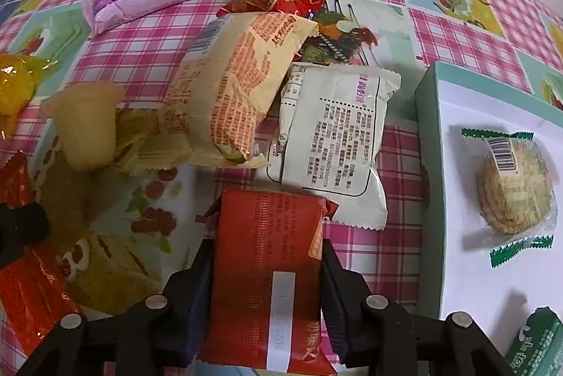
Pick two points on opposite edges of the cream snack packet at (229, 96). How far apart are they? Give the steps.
Physical size ≈ 4.5 cm
Edge pixels: (175, 75), (267, 111)
Size in the image = √((267 − 175)² + (111 − 75)²) = 99 px
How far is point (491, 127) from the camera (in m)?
0.149
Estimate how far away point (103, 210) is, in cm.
13.5
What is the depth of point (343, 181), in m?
0.126
